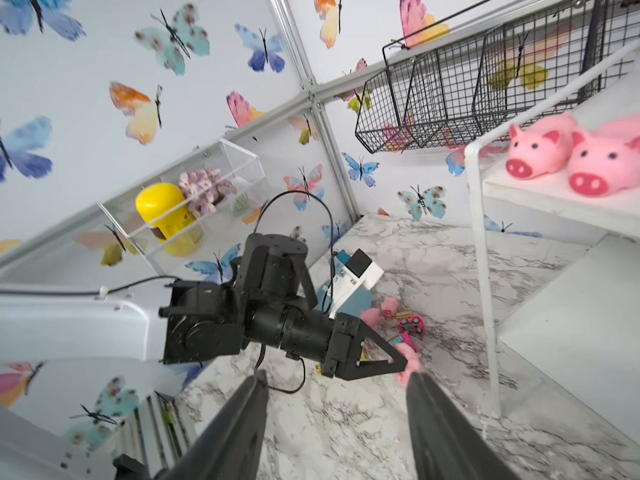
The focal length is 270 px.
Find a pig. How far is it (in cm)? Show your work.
Position in the image: (614, 154)
Opposite edges: (608, 122), (623, 188)
Size in pixels = sqrt((623 - 608)^2 + (188 - 122)^2) = 68 px
Actual size: about 3.6 cm
Distance from the camera = focal length * actual size / size in pixels = 270 * 3.6 / 68 = 14.3 cm
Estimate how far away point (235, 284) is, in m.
0.33
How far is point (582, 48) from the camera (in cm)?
37.6
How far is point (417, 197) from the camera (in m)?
0.74
